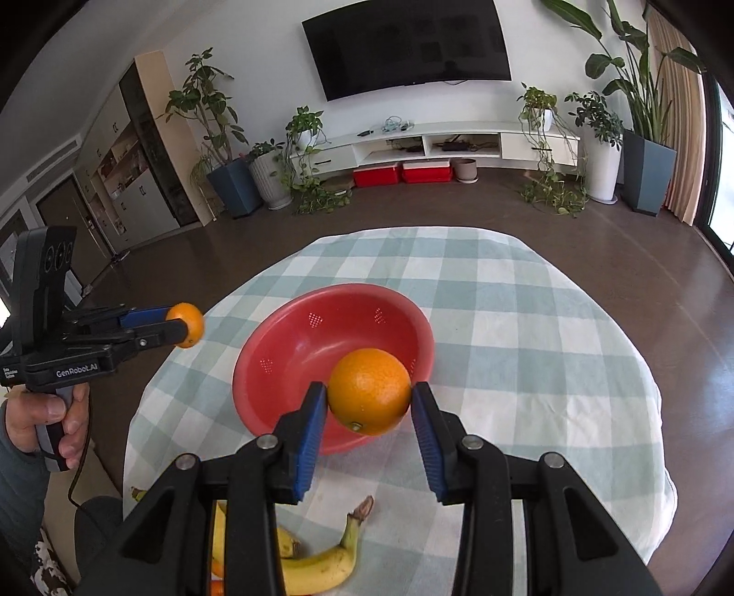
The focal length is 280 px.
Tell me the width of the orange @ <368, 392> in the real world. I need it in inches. 1.4 inches.
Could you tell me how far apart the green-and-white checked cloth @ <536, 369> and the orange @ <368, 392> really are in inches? 8.7 inches.
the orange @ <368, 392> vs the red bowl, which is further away The red bowl.
